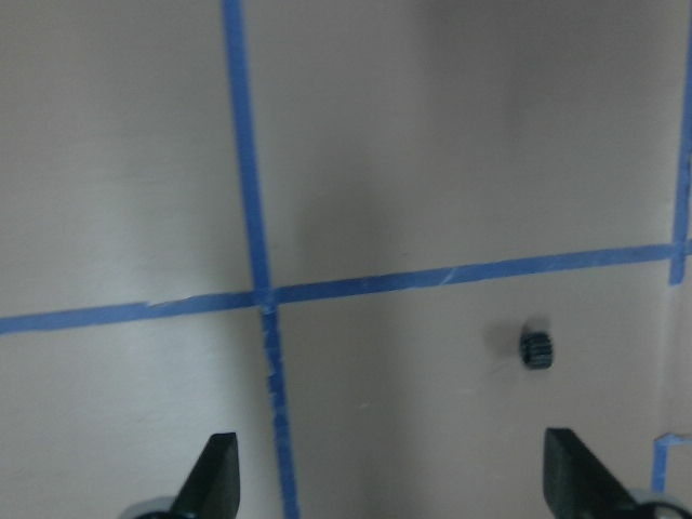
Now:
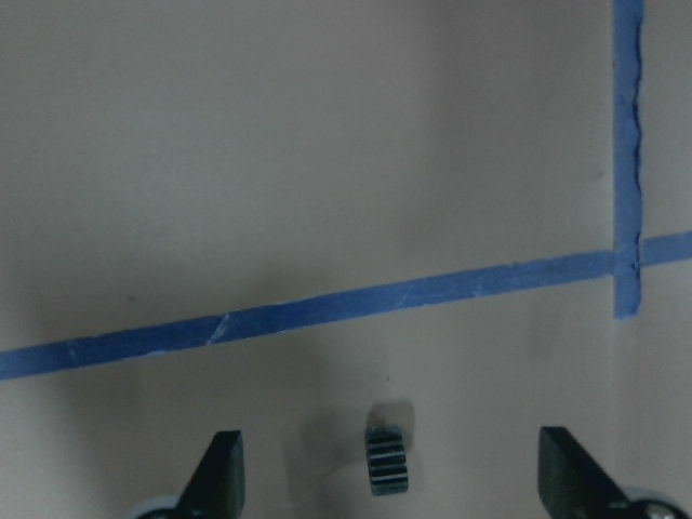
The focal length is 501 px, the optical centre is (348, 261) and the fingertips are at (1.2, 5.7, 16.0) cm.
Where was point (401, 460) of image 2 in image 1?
[549, 347]
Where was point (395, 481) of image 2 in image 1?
[544, 360]
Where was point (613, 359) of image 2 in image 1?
[667, 309]
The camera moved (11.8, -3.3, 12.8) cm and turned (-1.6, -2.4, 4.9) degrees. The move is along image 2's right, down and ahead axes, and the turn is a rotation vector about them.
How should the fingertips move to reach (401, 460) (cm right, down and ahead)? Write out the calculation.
Same point in image 1: (549, 347)
Lens distortion: small
With the camera's turn undone = (549, 347) rotated by (1.6, 2.4, -4.9) degrees = (579, 316)
Parallax in x = 579 − 401 = 178 px
Pixels from centre = 579 − 348 = 231 px
Depth = (focal length × move right − pixels from centre × move ahead) ÷ parallax = (501 × 11.8 − 231 × 12.8) ÷ 178 = (5911.8 − 2956.8) ÷ 178 = 2955 ÷ 178 = 16.6 cm
Right of the camera = (x − centre x) × depth ÷ focal length = (401 − 348) × 16.6 ÷ 501 = 1.8 cm
Down from the camera = (y − centre y) × depth ÷ focal length = (460 − 261) × 16.6 ÷ 501 = 6.6 cm
From the fingertips = (right, down, depth) − fingertips = (1.8, 6.6, 16.6) − (1.2, 5.7, 16.0) = (0.6, 0.9, 0.6) cm
Between the fingers? yes
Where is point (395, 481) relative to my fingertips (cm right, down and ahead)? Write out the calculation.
Same point in image 1: (544, 360)
Lens distortion: small
With the camera's turn undone = (544, 360) rotated by (1.6, 2.4, -4.9) degrees = (575, 329)
Parallax in x = 575 − 395 = 180 px
Pixels from centre = 575 − 348 = 227 px
Depth = (focal length × move right − pixels from centre × move ahead) ÷ parallax = (501 × 11.8 − 227 × 12.8) ÷ 180 = (5911.8 − 2905.6) ÷ 180 = 3006.2 ÷ 180 = 16.7 cm
Right of the camera = (x − centre x) × depth ÷ focal length = (395 − 348) × 16.7 ÷ 501 = 1.6 cm
Down from the camera = (y − centre y) × depth ÷ focal length = (481 − 261) × 16.7 ÷ 501 = 7.3 cm
From the fingertips = (right, down, depth) − fingertips = (1.6, 7.3, 16.7) − (1.2, 5.7, 16.0) = (0.4, 1.6, 0.7) cm
Between the fingers? maybe
